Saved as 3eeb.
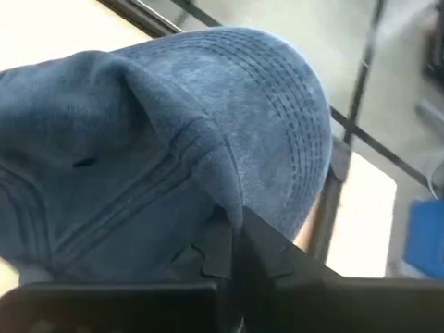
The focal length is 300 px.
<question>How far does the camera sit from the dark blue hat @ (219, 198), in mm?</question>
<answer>The dark blue hat @ (219, 198) sits about 98 mm away.</answer>
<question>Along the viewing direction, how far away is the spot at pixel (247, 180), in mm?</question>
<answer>About 111 mm from the camera.</answer>
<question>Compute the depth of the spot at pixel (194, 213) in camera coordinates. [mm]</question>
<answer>Somewhere near 106 mm.</answer>
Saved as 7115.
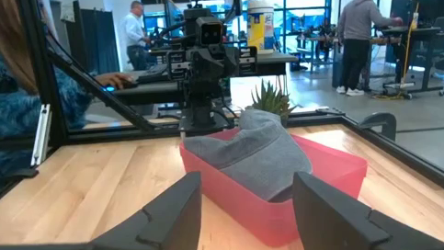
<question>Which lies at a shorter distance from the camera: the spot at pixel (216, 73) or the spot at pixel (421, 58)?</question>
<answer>the spot at pixel (216, 73)</answer>
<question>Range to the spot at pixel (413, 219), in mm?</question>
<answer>392 mm.</answer>
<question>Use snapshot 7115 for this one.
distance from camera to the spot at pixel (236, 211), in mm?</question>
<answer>I'd say 405 mm.</answer>
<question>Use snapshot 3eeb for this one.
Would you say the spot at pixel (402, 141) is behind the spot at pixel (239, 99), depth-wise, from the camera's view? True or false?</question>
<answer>True</answer>
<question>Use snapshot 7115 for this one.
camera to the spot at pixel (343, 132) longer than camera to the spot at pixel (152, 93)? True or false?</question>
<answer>False</answer>
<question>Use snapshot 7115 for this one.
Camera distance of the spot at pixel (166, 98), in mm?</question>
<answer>Estimated at 1065 mm.</answer>
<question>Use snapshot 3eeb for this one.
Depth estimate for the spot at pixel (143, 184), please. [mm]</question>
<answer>111 mm.</answer>
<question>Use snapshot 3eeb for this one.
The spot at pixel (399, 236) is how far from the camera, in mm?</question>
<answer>Somewhere near 1779 mm.</answer>
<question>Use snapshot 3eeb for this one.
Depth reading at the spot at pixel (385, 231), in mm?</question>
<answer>It's about 460 mm away.</answer>
